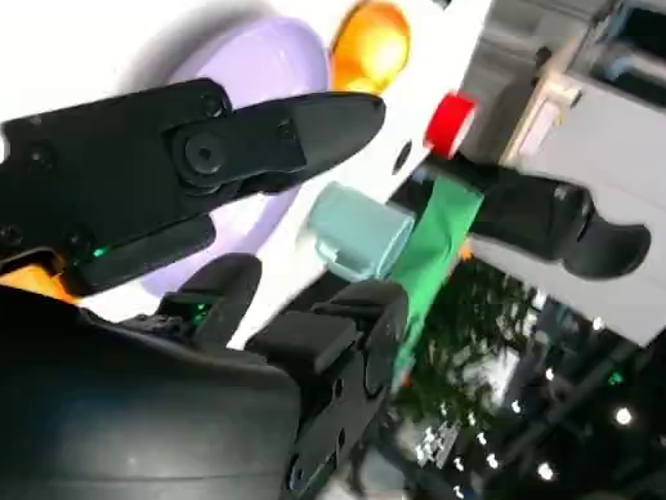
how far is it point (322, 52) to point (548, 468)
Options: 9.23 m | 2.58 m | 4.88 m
4.88 m
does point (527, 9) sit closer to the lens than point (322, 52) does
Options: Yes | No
No
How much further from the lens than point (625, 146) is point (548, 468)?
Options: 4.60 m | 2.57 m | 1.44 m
2.57 m
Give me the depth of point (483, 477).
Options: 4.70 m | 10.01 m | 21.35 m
4.70 m
